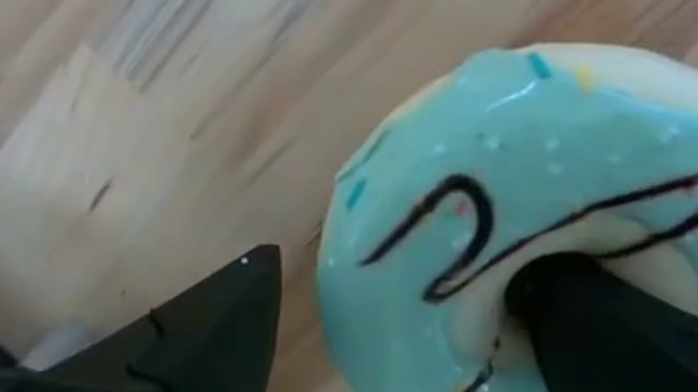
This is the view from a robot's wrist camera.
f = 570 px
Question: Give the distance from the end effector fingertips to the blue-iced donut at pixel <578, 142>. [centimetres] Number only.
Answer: 4.4

